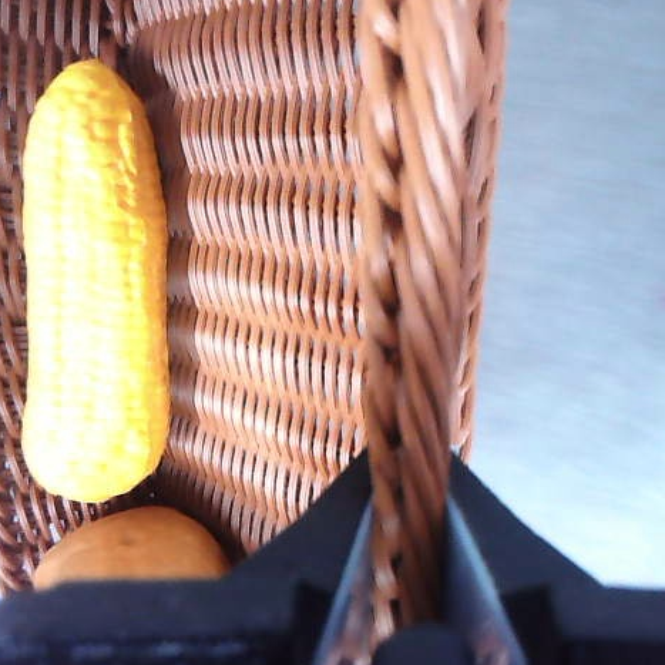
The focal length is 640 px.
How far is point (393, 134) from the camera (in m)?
0.097
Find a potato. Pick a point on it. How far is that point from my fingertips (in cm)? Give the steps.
Where the fingertips would meet: pixel (413, 460), depth ~ 13.4 cm
Potato: pixel (134, 544), depth ~ 21.0 cm
Forward = object depth - fingertip depth = 21.0 - 13.4 = 7.6 cm
Right of the fingertips ~ -9.1 cm
Down from the fingertips ~ 4.2 cm
Straight-line distance = sqrt(forward**2 + right**2 + down**2) = sqrt(7.6**2 + (-9.1)**2 + 4.2**2) = 12.6 cm
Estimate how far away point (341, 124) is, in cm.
17.4
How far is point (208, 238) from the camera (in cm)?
20.5
